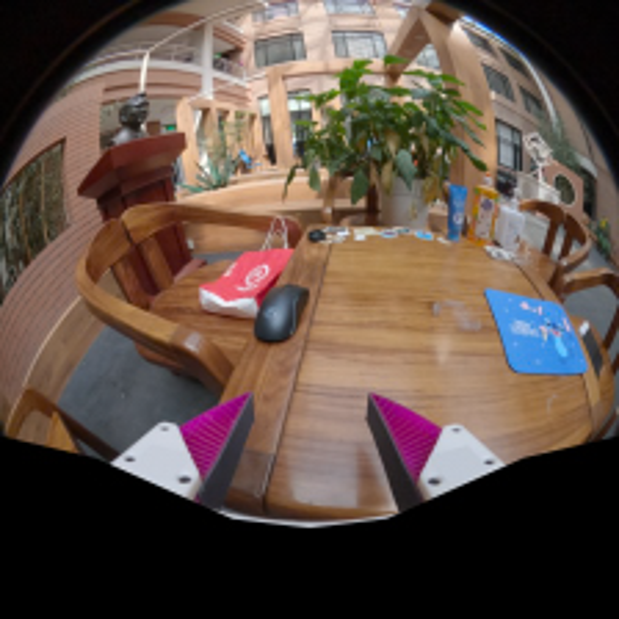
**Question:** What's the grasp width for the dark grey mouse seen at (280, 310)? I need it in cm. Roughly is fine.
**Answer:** Close to 6 cm.

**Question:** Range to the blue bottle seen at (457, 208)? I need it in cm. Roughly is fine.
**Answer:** I'd say 52 cm.

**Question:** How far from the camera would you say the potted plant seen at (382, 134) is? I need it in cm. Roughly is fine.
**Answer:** I'd estimate 75 cm.

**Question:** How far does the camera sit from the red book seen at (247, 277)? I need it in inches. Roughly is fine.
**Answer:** That's 29 in.

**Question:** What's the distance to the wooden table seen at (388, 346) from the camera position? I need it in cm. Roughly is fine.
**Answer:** 31 cm.

